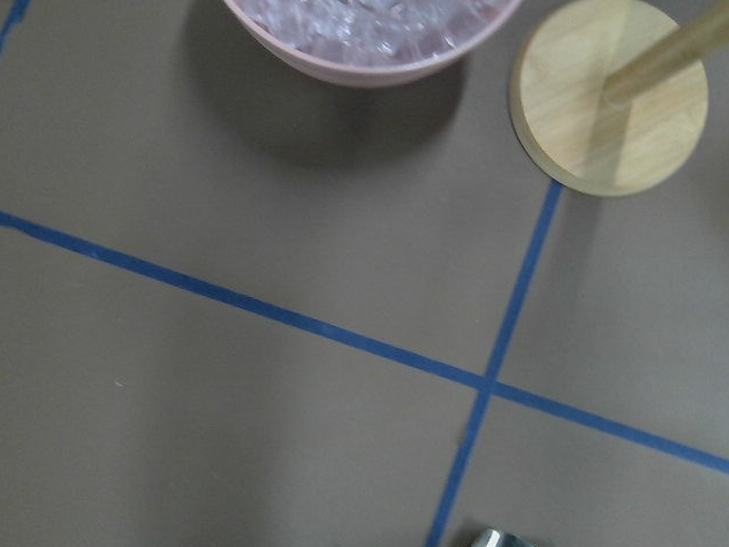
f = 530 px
<question>Where along the depth axis is pixel (x=180, y=308), counting from the camera (centimetres)?</question>
<answer>Roughly 36.4 cm.</answer>
<question>How far does the camera sit from pixel (x=312, y=105) (centimetres)?</question>
<answer>Roughly 37.8 cm.</answer>
<question>How far does pixel (x=203, y=136) lie from the point of view of this shot (centimetres)?</question>
<answer>Roughly 37.1 cm.</answer>
<question>For this image, determine the depth of pixel (x=533, y=384). (in centimetres)</question>
<answer>Roughly 38.2 cm.</answer>
<question>Please estimate how far pixel (x=73, y=184) lies from pixel (x=312, y=105). (in centimetres)</question>
<answer>Roughly 17.2 cm.</answer>
<question>Depth estimate for pixel (x=705, y=402), please. (in centimetres)</question>
<answer>Roughly 39.3 cm.</answer>
<question>So is pixel (x=73, y=184) further from the camera than 20 cm, would you say? (yes/no)</question>
<answer>Yes.</answer>
<question>Would pixel (x=645, y=88) be more than 54 cm from the camera in this shot? (yes/no)</question>
<answer>No.</answer>
